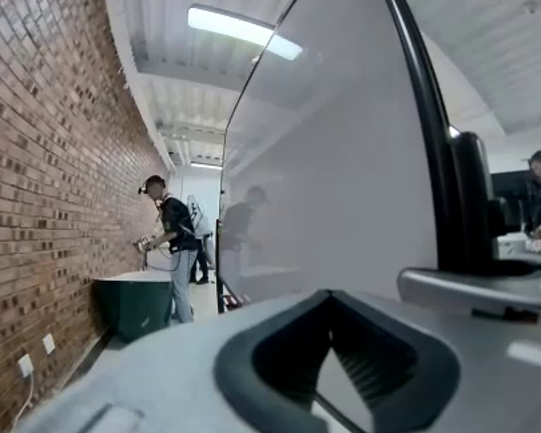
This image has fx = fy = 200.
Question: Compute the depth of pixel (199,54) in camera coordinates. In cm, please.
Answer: 168.5 cm

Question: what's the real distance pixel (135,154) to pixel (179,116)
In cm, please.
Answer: 116.2 cm

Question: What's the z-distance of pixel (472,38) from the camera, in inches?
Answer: 30.2 in

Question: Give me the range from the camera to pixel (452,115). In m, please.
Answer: 1.823 m

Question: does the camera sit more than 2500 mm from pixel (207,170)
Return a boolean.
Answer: True

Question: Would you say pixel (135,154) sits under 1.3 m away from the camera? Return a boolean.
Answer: False

